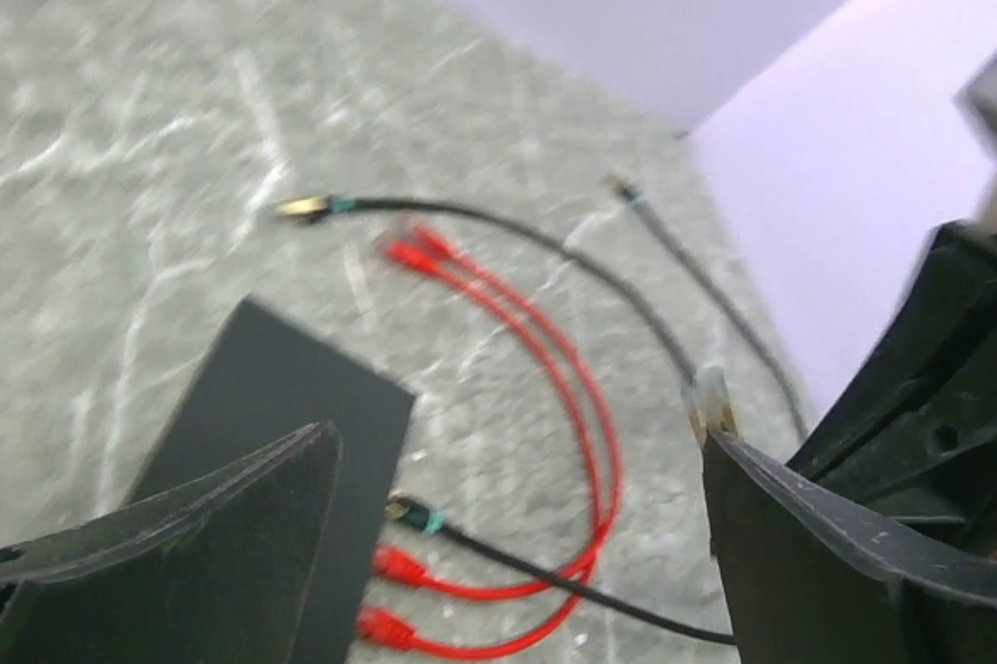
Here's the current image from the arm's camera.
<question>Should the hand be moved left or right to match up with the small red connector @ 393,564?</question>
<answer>The lateral correction needed for the small red connector @ 393,564 is to the left.</answer>
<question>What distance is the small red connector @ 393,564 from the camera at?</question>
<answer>The camera is separated from the small red connector @ 393,564 by 30.8 centimeters.</answer>
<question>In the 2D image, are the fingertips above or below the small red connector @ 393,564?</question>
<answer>The fingertips appear above the small red connector @ 393,564 in the 2D image.</answer>
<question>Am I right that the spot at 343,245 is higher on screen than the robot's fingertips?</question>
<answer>Yes.</answer>
